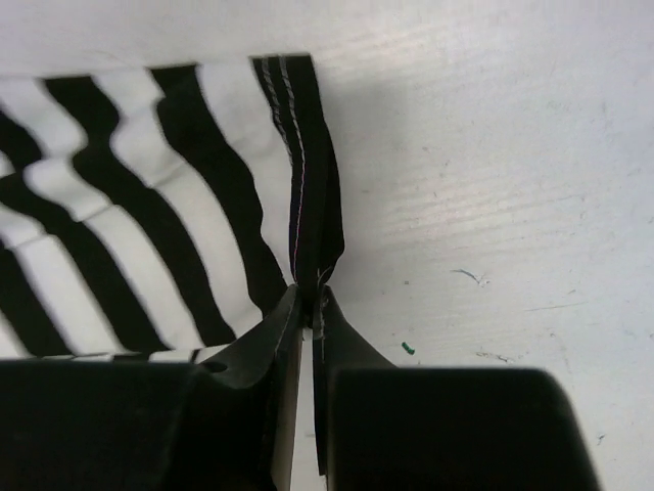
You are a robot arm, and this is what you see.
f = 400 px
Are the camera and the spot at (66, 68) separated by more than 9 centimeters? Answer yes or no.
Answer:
yes
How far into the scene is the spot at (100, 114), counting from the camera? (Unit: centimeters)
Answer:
approximately 15.7 centimeters
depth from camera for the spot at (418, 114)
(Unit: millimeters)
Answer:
approximately 154 millimeters
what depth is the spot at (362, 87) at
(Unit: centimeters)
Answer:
approximately 15.2 centimeters
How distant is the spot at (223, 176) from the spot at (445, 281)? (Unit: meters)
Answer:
approximately 0.106 meters
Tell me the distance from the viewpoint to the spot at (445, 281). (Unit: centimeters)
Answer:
approximately 17.8 centimeters
